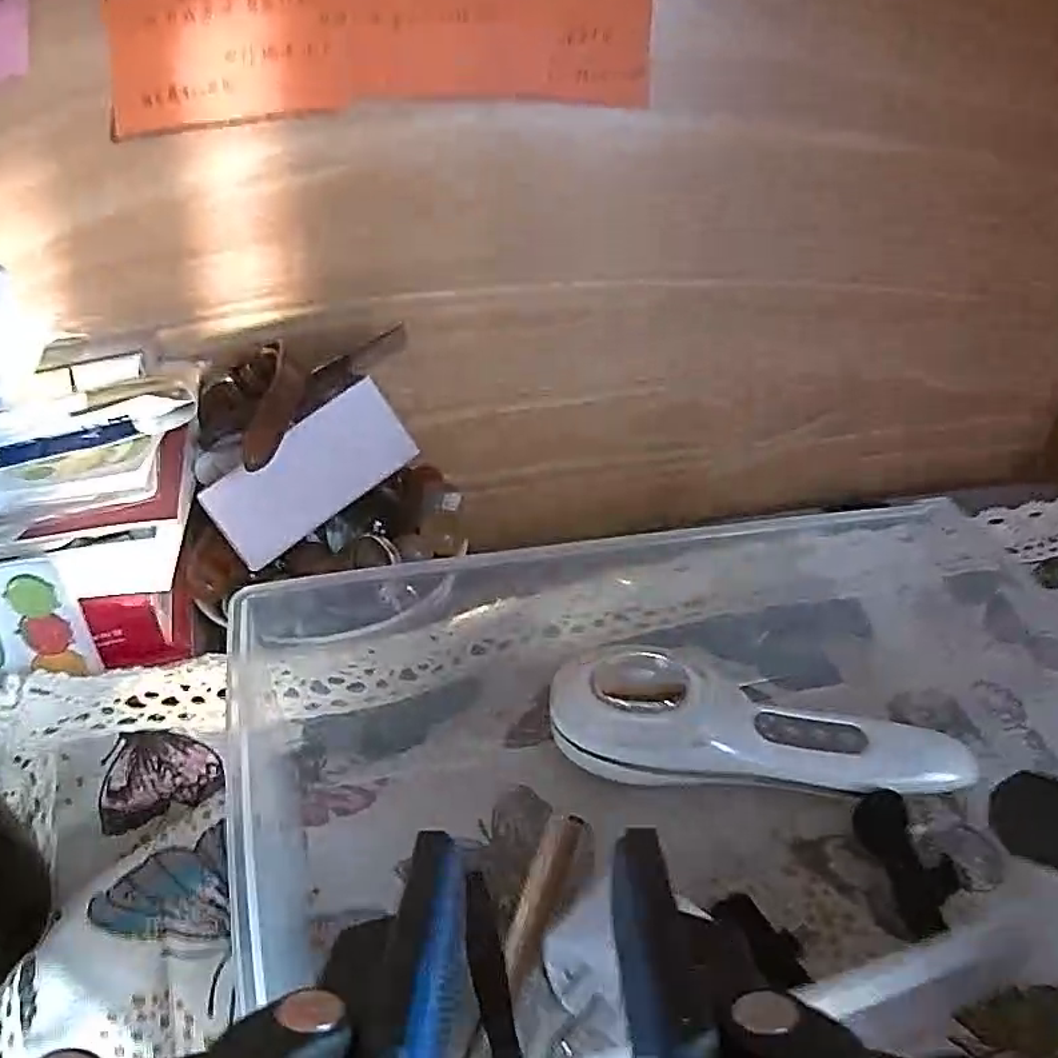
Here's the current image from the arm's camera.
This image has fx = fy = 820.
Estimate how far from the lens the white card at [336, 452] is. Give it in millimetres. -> 262 mm
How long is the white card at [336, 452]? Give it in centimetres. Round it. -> 7 cm
